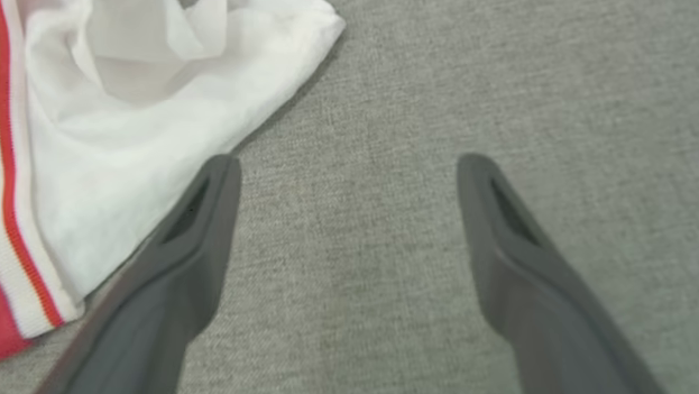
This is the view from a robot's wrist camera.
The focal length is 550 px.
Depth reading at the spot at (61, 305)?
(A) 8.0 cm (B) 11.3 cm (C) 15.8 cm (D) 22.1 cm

(C) 15.8 cm

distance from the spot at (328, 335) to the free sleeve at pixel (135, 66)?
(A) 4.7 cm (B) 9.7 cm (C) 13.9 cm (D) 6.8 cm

(B) 9.7 cm

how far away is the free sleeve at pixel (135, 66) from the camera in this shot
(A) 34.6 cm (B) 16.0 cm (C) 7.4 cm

(B) 16.0 cm

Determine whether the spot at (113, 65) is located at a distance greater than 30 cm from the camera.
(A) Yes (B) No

(B) No

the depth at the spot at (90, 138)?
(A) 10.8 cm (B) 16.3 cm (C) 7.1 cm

(B) 16.3 cm

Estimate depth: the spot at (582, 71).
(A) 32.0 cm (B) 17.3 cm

(B) 17.3 cm

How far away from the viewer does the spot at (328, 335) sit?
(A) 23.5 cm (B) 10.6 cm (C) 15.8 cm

(C) 15.8 cm

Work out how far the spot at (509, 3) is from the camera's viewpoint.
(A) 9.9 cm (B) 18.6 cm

(B) 18.6 cm

